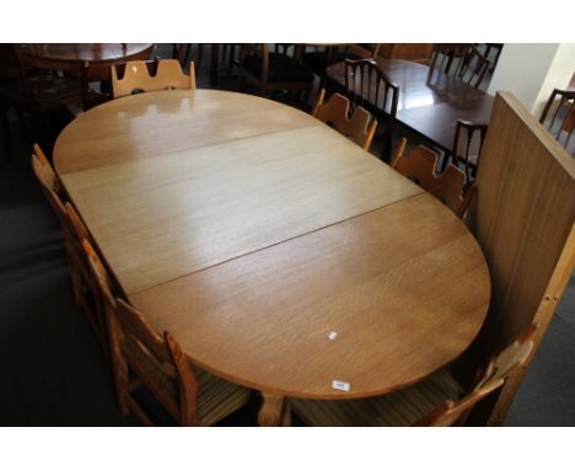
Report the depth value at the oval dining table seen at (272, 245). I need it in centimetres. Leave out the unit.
199.5
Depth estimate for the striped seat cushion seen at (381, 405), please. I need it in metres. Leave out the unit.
1.890
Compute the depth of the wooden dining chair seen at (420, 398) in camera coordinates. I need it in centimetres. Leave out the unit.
191.7
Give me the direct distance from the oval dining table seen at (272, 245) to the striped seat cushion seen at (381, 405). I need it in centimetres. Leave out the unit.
51.9
